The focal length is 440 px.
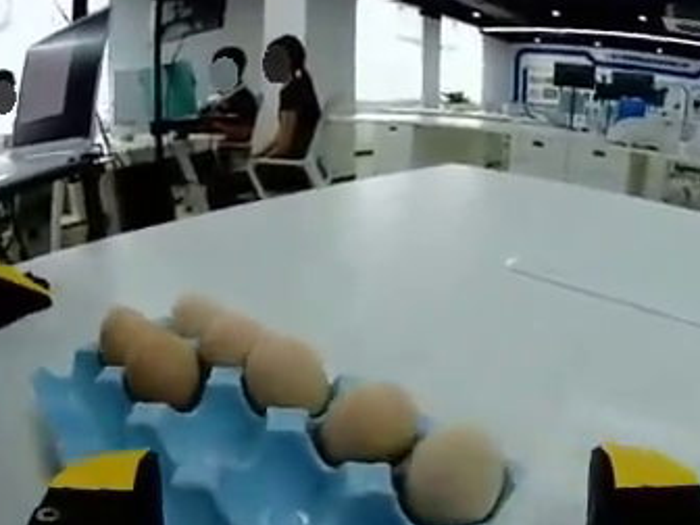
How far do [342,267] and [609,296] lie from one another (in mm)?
280

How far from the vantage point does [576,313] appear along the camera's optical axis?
358 mm

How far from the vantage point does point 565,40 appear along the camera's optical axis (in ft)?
18.158

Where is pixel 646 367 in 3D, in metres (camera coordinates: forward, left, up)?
(0.270, -0.222, -0.081)

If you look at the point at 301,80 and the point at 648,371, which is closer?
the point at 648,371

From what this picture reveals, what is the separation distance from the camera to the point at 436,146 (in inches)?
130.10

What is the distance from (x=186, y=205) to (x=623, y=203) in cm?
195.6

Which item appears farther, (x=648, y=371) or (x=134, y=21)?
(x=134, y=21)

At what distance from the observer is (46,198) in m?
1.740

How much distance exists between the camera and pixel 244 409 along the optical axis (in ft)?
0.671

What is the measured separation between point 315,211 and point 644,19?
22.338 ft

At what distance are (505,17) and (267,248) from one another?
258.36 inches

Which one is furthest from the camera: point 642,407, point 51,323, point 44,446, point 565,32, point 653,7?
point 565,32

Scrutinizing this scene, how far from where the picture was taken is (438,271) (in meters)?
0.455

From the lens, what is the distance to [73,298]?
0.384 meters

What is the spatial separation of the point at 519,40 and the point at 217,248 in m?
6.724

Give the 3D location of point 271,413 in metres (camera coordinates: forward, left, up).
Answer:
(0.190, 0.036, -0.069)

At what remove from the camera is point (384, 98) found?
576.5 centimetres

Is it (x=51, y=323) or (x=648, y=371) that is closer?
(x=648, y=371)

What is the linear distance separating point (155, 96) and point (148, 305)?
1.580 metres

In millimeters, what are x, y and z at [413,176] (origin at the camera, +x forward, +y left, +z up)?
(989, -145, 198)

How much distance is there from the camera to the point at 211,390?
209 millimetres

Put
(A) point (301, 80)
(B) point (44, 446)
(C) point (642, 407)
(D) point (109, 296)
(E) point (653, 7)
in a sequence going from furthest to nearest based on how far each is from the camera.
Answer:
(E) point (653, 7), (A) point (301, 80), (D) point (109, 296), (C) point (642, 407), (B) point (44, 446)
